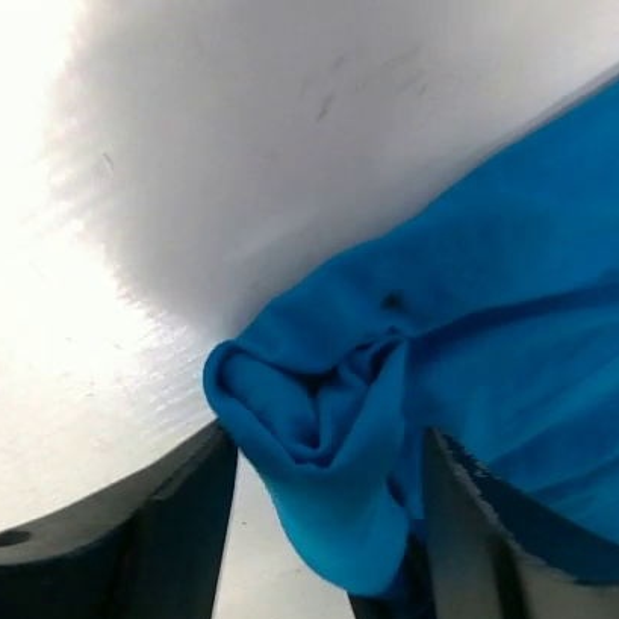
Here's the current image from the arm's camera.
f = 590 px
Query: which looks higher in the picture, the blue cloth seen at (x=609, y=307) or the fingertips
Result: The blue cloth seen at (x=609, y=307) is higher in the picture.
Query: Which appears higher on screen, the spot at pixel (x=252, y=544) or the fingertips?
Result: In the camera image, the fingertips appear higher than the spot at pixel (x=252, y=544).
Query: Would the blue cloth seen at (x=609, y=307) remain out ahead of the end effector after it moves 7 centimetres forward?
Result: no
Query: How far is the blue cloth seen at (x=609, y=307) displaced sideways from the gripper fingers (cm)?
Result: Roughly 8.0 centimetres to the right for the blue cloth seen at (x=609, y=307).
